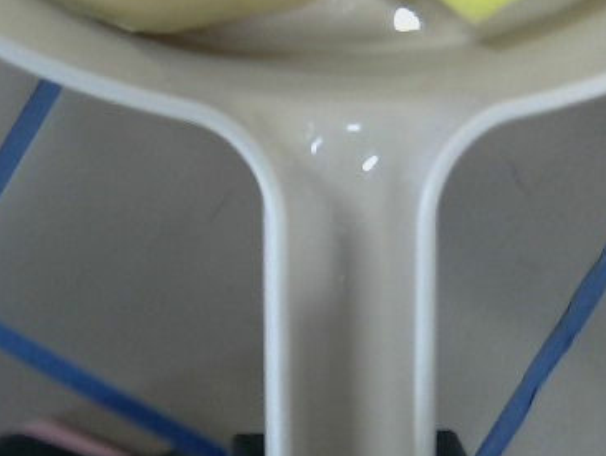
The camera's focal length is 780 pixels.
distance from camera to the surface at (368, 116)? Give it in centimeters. about 16 cm
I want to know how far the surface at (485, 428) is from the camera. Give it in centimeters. about 33 cm
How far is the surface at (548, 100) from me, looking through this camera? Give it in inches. about 6 in
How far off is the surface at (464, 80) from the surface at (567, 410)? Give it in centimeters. about 21 cm
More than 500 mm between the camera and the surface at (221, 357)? no
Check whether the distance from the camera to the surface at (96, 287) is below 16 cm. no
